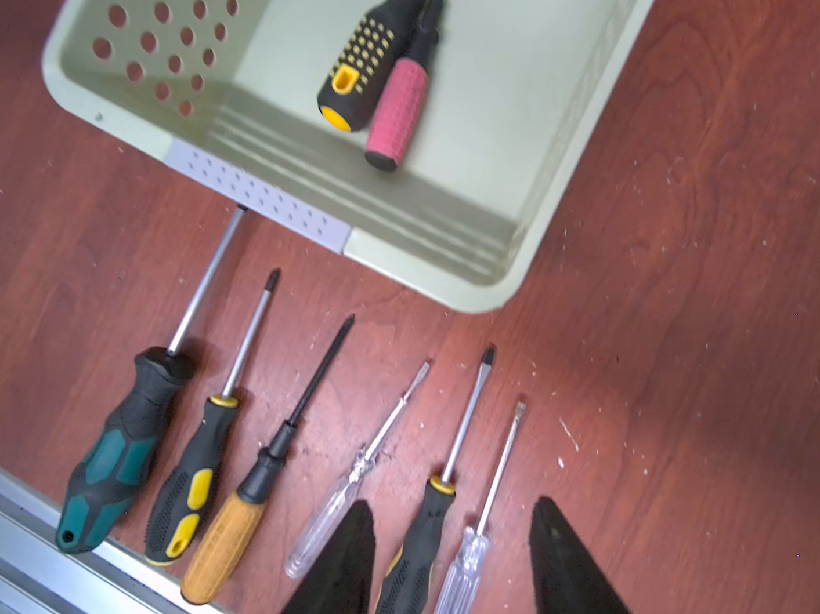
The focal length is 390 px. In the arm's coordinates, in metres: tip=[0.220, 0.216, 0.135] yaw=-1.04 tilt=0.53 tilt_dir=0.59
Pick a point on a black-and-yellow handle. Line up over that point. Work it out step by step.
Black-and-yellow handle: at (409, 569)
Where the gripper would land: (469, 417)
Gap right in the image ≈ -0.030 m
Gap up in the image ≈ -0.069 m
Image right, in the arm's axes = (cos(yaw), sin(yaw)) = (cos(-1.04), sin(-1.04)) = (0.506, -0.862)
Image up, in the arm's axes = (-sin(yaw), cos(yaw)) = (0.862, 0.506)
Move = gap right * image right + gap up * image up = -0.030 * (0.506, -0.862) + (-0.069) * (0.862, 0.506) = (-0.075, -0.009) m
New position = tip + move = (0.220, 0.216) + (-0.075, -0.009) = (0.145, 0.207) m
Distance to move = sqrt((-0.075)^2 + (-0.009)^2) = 0.076 m
Lined up to begin with (within 0.02 m)? 0.076 >= 0.02, so no
